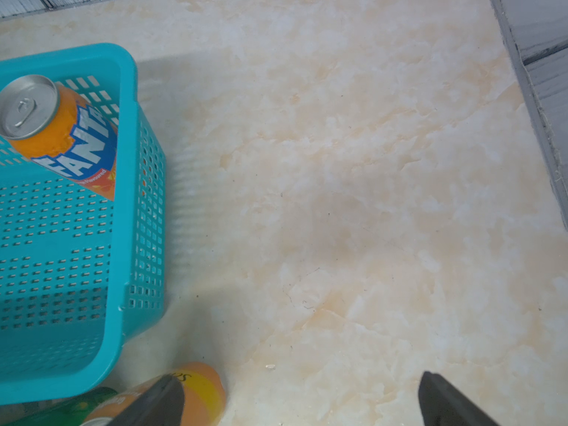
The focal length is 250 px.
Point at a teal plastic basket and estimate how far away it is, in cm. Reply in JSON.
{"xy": [58, 255], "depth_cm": 29.0}
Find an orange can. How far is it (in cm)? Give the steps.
Location: (45, 119)
Opposite edges: (45, 167), (81, 96)
Size in the image = √((81 - 45)² + (167 - 96)²) = 80 px
True size ≈ 6.2 cm
Depth = focal length · true size / size in the image = 250 · 6.2 / 80 = 19.4 cm
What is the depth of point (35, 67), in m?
0.222
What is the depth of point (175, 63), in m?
0.337
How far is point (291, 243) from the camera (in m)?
0.271
